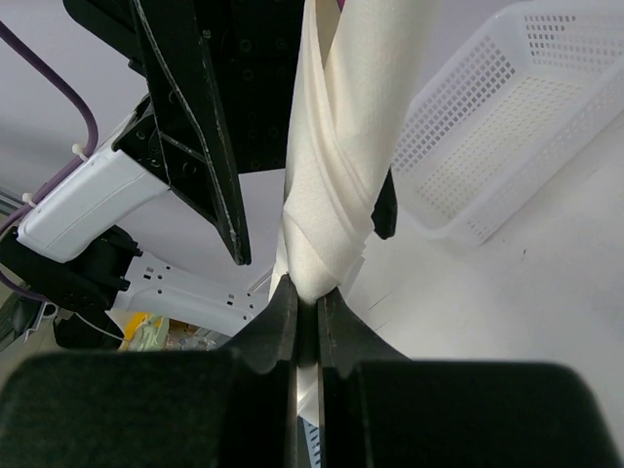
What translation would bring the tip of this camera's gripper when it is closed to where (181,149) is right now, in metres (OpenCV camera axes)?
(-0.056, -0.056, 0.015)

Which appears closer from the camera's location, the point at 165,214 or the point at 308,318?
the point at 308,318

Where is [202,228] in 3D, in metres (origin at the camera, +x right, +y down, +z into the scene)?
(-0.226, -0.021, 0.775)

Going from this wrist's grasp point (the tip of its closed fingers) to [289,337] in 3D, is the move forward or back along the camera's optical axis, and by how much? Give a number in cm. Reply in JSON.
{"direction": "back", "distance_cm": 6.4}

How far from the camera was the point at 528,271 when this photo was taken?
1.489ft

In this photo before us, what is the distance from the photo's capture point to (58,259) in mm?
379

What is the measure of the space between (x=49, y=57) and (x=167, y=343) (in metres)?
0.560

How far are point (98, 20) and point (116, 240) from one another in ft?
0.897

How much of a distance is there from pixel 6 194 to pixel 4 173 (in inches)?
1.64

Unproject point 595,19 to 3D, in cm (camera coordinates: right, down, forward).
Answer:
(35.2, -27.3, 47.1)

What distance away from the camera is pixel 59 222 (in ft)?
1.134

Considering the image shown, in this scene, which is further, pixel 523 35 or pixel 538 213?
pixel 523 35

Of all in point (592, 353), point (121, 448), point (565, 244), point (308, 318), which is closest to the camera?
point (121, 448)

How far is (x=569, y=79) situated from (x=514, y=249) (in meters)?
0.277

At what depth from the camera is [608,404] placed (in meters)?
0.341

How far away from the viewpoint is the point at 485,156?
1.941 feet

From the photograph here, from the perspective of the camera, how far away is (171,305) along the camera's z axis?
1.507ft

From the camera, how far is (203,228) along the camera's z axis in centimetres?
77.6

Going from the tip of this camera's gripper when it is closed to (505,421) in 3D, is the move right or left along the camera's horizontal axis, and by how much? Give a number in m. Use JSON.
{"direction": "right", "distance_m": 0.017}

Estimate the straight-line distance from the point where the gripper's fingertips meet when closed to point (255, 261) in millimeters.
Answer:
731

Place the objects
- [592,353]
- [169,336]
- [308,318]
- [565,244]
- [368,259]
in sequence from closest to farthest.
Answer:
[308,318]
[592,353]
[565,244]
[368,259]
[169,336]

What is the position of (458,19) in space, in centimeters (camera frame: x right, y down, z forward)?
(24.5, -37.1, 63.4)

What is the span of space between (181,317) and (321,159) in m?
0.423

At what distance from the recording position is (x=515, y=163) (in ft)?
1.399

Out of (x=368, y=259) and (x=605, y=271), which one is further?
(x=368, y=259)

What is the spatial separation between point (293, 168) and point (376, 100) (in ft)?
0.102

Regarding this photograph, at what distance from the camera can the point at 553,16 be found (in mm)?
521
